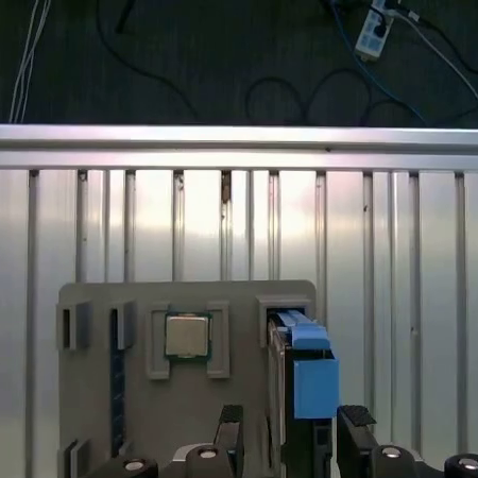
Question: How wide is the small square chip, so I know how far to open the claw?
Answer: About 1.3 inches.

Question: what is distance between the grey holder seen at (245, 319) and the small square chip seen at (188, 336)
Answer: About 1.9 inches.

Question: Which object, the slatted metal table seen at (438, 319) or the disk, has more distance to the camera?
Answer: The slatted metal table.

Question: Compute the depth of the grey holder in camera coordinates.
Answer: About 13.4 inches.

